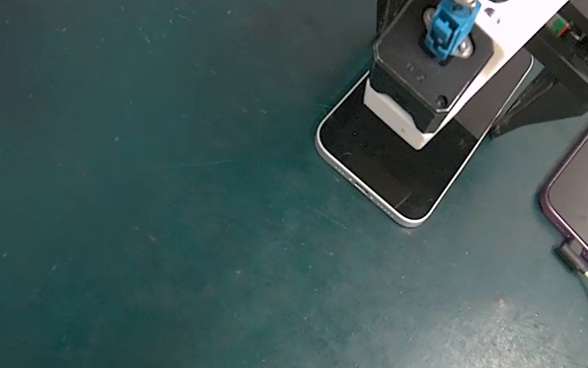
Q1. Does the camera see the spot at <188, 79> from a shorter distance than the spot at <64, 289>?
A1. no

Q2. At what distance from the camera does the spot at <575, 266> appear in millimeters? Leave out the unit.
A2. 249

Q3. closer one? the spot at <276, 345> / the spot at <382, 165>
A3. spot at <276, 345>

